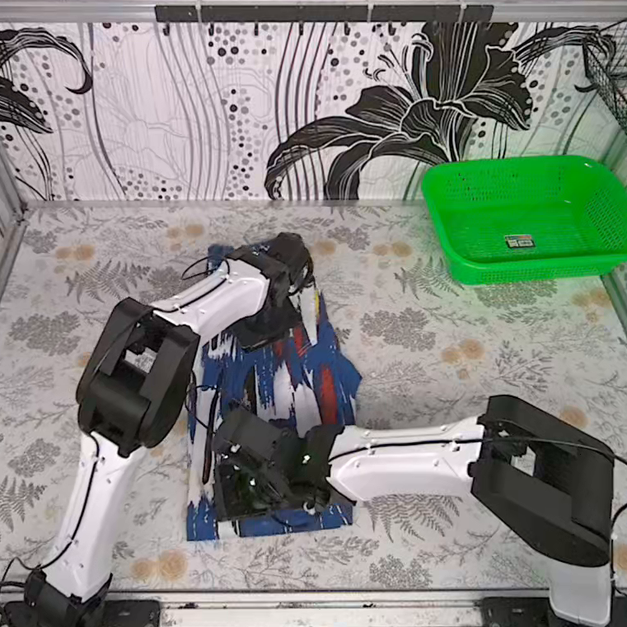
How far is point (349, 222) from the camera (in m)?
1.208
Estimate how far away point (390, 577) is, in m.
0.797
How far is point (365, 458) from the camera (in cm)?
59.1
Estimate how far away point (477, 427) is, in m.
0.521
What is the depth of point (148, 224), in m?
1.206
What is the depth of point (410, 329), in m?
1.045
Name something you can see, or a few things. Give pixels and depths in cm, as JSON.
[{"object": "green plastic basket", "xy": [491, 226], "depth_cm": 118.5}]
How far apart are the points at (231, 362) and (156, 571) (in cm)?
32.0
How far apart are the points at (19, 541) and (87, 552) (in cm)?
27.7
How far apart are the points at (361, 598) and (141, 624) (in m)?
0.283
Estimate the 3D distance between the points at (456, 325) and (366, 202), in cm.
35.2
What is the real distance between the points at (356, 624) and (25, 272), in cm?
81.5
